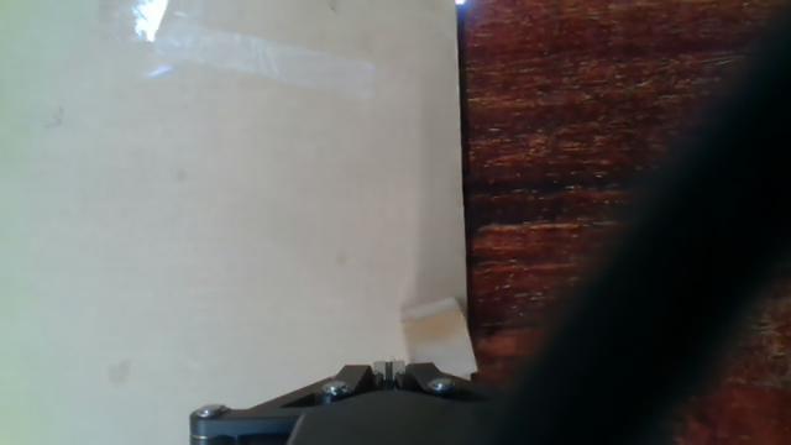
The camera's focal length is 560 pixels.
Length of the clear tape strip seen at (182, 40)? around 0.114 metres
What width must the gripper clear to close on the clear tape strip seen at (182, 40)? It's about 0.018 metres across.
